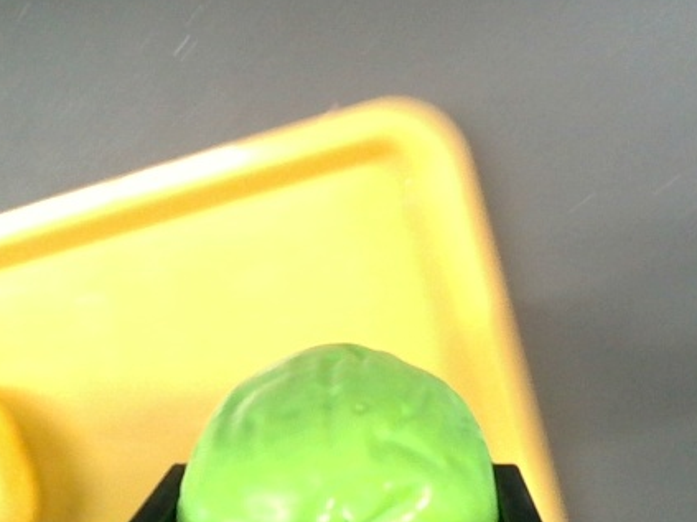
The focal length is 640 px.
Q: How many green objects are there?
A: There is one green object.
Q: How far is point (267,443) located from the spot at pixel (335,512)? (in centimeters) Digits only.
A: 1.9
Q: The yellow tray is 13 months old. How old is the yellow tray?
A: The yellow tray is 13 months old.
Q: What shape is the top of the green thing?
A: It is rounded, like a dome.
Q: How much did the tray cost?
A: Can't tell from the photo.
